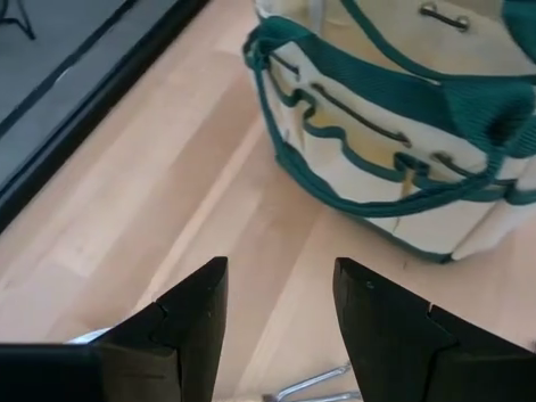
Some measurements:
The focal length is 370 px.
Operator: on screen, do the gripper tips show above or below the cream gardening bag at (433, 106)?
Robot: The gripper tips appear below the cream gardening bag at (433, 106) in the picture.
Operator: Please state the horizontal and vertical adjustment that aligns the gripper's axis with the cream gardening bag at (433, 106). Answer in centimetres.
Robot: The gripper should go 7.0 centimetres to the right and 4.3 centimetres up.
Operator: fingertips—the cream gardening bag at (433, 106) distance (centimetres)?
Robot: Close to 10.6 centimetres.
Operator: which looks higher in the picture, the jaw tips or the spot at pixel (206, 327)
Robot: The jaw tips are higher in the picture.
